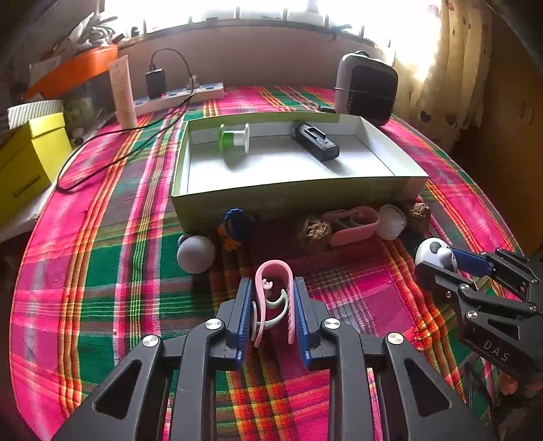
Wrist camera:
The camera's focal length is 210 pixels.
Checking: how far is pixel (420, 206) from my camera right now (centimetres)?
15.2

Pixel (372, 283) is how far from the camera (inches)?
5.3

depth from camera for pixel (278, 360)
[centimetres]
10.2

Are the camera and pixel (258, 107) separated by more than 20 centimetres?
Yes.

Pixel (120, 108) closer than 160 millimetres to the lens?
No.

